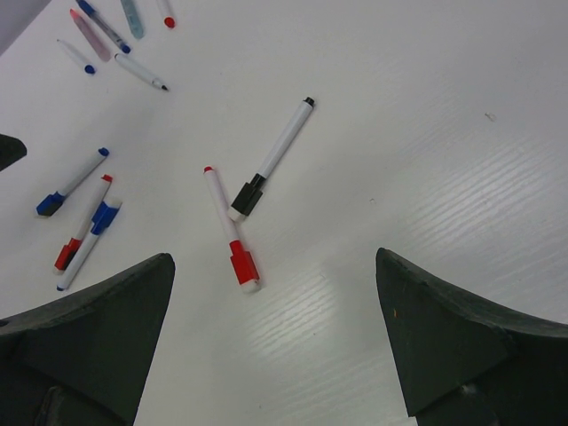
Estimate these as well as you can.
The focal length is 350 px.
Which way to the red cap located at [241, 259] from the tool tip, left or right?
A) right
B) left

B

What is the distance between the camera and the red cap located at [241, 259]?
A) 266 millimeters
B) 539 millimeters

A

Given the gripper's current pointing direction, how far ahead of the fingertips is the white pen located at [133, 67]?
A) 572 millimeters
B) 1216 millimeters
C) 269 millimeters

C

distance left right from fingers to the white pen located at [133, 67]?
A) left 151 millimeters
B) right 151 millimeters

A

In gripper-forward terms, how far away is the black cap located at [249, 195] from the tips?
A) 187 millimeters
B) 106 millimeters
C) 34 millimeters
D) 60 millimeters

B

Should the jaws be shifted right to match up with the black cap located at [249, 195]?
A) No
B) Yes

A

